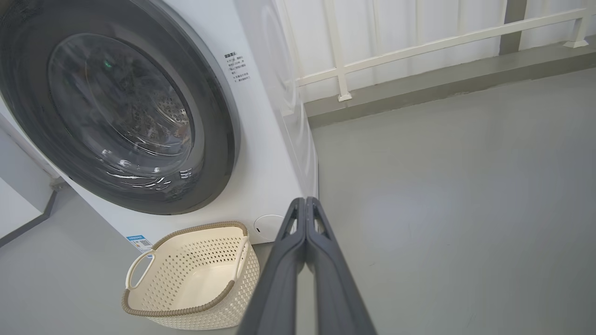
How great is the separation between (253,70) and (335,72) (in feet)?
2.702

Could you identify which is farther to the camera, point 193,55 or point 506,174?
point 506,174

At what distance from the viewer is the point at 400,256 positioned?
19.90 inches

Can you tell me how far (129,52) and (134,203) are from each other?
12.95 inches

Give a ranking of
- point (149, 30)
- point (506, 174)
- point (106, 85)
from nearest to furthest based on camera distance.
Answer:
point (149, 30) → point (106, 85) → point (506, 174)

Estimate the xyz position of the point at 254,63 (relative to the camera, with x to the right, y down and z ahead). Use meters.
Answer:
(-0.068, -0.167, 0.366)

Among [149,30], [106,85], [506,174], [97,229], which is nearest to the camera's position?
[149,30]

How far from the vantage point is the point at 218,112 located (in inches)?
14.46

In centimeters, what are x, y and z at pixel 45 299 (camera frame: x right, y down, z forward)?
(-84.8, 44.7, 71.3)

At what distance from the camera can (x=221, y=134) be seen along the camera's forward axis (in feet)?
1.289

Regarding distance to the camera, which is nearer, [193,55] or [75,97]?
[193,55]

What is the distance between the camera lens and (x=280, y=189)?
1.679 feet

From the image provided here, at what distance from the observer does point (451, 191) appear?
1.994ft

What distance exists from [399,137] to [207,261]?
0.801 m

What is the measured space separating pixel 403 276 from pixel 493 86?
3.379 feet

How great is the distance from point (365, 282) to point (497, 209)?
0.361 m

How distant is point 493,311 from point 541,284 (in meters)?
0.104

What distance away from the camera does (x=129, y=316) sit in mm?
585

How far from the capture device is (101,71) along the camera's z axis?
409 millimetres

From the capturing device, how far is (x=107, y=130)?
50.8 cm

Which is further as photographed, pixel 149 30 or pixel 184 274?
pixel 184 274

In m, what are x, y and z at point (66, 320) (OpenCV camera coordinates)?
(-0.679, 0.452, 0.627)

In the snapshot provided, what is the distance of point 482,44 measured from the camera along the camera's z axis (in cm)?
107.2
